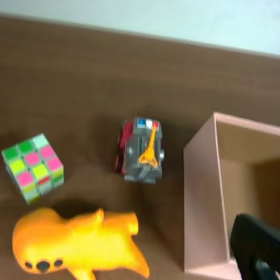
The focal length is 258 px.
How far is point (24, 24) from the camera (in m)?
0.534
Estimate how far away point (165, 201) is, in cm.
37.4
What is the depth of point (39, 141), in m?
0.328
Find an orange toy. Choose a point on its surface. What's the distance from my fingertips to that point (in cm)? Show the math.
Where the fingertips would meet: at (109, 229), depth ~ 9.5 cm
Orange toy: at (76, 242), depth ~ 26.7 cm
Forward = object depth - fingertip depth = 26.7 - 9.5 = 17.2 cm
Right of the fingertips ~ -3.7 cm
Down from the fingertips ~ 7.4 cm
Total distance = sqrt(forward**2 + right**2 + down**2) = sqrt(17.2**2 + (-3.7)**2 + 7.4**2) = 19.1 cm
